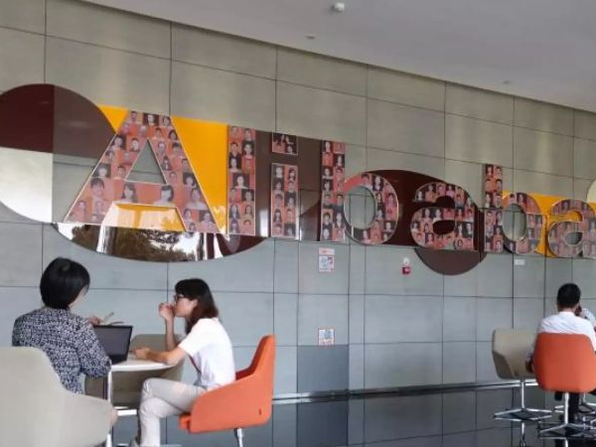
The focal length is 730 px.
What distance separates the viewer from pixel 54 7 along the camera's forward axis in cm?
710

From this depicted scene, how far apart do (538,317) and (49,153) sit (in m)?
6.62

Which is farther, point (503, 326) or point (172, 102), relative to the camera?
point (503, 326)

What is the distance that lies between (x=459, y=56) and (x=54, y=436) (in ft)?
21.0

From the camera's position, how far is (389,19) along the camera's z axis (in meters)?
7.33

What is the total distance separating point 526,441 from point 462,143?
4751 millimetres

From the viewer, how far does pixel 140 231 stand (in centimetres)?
734

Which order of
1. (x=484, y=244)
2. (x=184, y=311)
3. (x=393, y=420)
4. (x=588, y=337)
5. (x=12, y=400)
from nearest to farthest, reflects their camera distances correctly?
1. (x=12, y=400)
2. (x=184, y=311)
3. (x=588, y=337)
4. (x=393, y=420)
5. (x=484, y=244)

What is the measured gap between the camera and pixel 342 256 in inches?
333

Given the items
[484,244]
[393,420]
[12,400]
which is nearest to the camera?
[12,400]

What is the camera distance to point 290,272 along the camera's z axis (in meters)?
8.12

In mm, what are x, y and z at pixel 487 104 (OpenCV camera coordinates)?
(2527, -1587, 9664)

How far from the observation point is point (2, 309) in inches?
265

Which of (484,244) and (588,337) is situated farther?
(484,244)

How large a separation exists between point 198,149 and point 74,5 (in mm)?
1783

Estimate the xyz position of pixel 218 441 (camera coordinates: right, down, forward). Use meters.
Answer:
(-0.60, 1.64, 5.58)

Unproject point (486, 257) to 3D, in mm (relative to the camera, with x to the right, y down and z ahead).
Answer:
(2467, 450, 9489)

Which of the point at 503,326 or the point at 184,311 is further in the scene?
the point at 503,326

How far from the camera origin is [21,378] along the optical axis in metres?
3.41

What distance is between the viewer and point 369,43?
8003 millimetres

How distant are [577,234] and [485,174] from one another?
1.89 meters

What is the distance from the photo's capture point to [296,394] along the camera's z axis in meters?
8.01

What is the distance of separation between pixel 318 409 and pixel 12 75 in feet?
14.0
